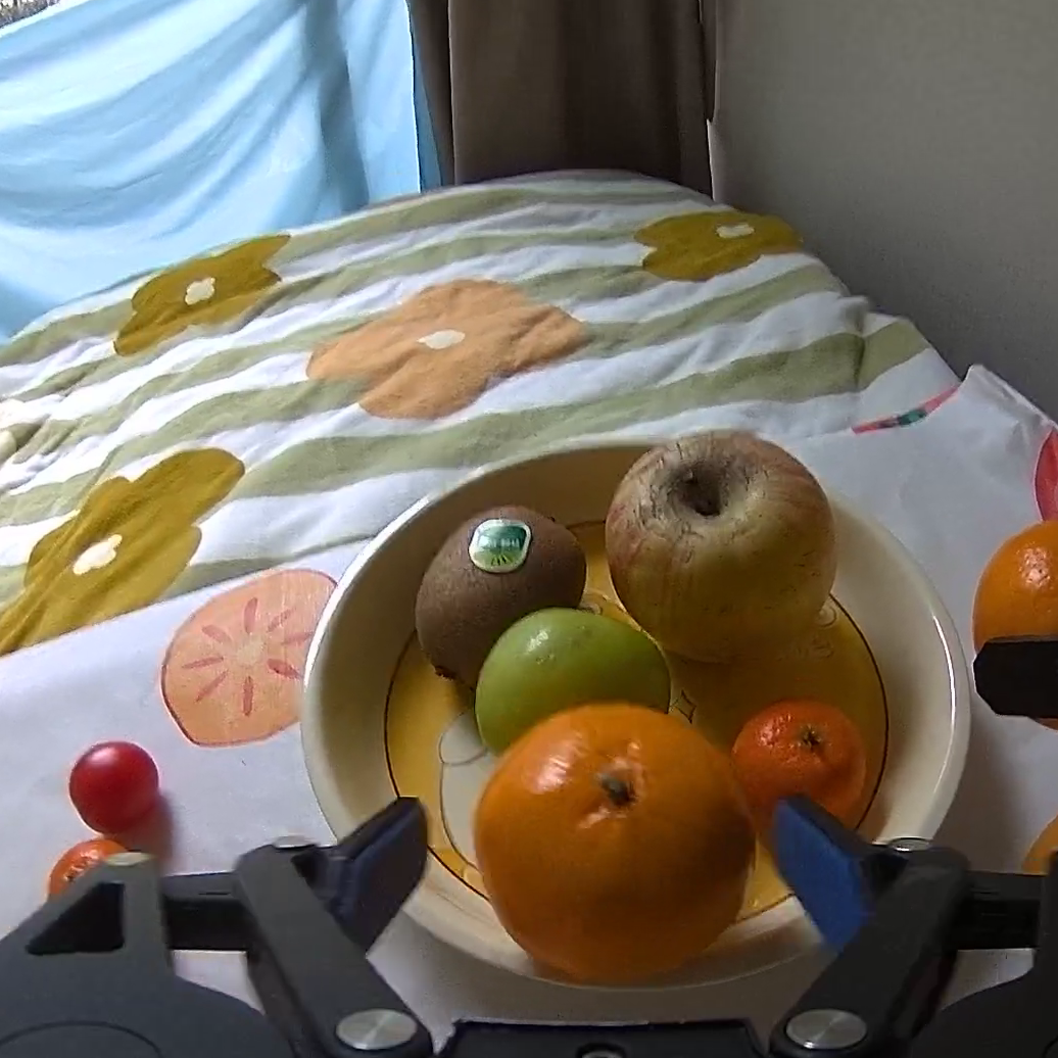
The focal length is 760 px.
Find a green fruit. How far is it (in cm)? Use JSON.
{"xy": [555, 660], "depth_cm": 19.6}
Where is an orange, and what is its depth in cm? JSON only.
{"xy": [612, 825], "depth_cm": 12.9}
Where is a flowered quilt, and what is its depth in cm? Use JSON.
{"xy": [237, 411], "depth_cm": 69.0}
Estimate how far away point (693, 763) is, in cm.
13.8
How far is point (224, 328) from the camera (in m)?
0.827
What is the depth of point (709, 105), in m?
1.124
